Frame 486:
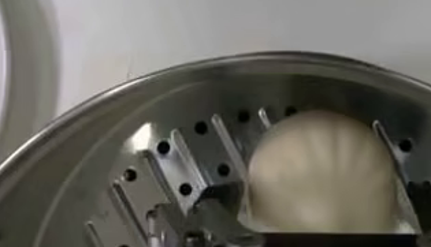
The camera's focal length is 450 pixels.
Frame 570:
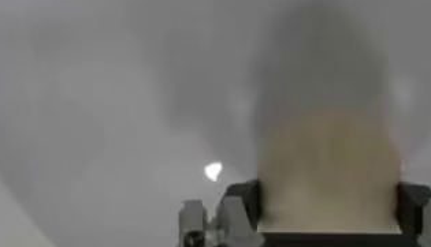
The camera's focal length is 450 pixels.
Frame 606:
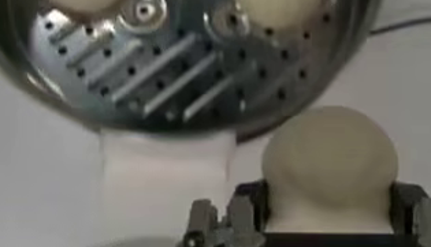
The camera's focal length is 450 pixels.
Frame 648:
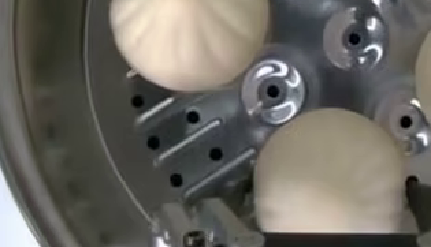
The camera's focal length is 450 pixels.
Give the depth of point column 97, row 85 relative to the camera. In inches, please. About 10.0in.
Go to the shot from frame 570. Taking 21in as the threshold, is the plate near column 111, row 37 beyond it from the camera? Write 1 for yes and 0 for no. 0
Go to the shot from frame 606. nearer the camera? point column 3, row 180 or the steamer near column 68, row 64 The steamer near column 68, row 64.
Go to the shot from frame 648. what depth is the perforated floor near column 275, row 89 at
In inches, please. About 9.5in.
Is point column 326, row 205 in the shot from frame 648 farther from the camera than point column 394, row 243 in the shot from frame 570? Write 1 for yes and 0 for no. 1
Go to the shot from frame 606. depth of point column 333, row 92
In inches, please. About 19.8in.
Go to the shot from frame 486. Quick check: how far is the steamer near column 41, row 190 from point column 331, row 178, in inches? About 5.3in.
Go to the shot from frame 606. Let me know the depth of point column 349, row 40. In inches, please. About 12.0in.
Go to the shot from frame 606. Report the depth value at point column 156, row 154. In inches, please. About 11.8in.
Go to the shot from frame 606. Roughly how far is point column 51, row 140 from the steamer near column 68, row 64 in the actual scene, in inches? About 6.3in.
